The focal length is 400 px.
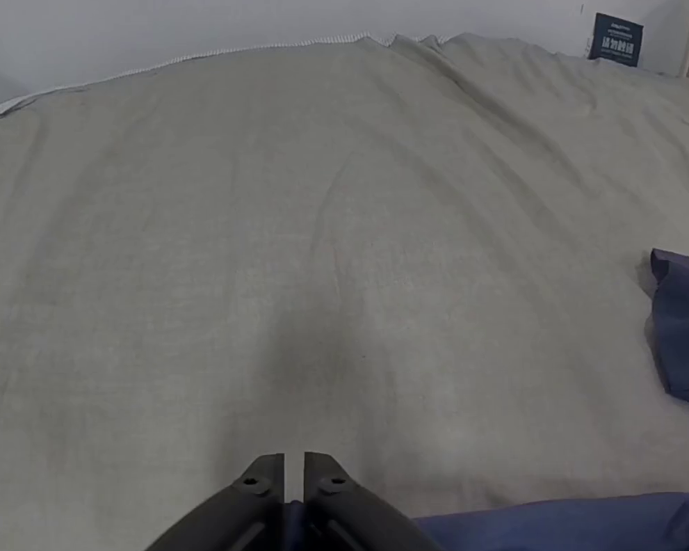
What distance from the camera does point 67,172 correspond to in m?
0.37

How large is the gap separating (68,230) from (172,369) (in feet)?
0.64

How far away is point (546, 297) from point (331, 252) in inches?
5.95

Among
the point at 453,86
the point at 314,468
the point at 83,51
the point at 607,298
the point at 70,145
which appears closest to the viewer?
the point at 314,468

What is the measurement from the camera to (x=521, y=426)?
0.19 metres

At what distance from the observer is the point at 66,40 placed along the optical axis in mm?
648

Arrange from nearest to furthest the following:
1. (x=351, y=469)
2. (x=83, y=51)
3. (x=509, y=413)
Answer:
(x=351, y=469), (x=509, y=413), (x=83, y=51)

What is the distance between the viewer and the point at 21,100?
593 millimetres

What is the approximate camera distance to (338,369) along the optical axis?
212mm

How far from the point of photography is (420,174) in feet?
1.12

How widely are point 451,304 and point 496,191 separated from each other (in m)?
0.14

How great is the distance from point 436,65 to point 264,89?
0.27m

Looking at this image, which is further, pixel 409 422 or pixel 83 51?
pixel 83 51

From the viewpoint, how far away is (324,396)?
0.20 meters

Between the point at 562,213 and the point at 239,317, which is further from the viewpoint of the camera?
the point at 562,213

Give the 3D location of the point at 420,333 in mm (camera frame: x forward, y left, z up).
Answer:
(230, -45, -34)

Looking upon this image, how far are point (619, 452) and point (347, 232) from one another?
0.23 m

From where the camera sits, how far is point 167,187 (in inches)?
13.09

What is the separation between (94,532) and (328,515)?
158 mm

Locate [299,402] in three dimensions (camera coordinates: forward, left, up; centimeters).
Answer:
(19.9, 2.3, -6.6)

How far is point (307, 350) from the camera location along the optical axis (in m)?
0.22

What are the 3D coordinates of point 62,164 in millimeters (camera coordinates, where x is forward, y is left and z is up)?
(383, 334, 138)

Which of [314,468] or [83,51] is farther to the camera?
[83,51]
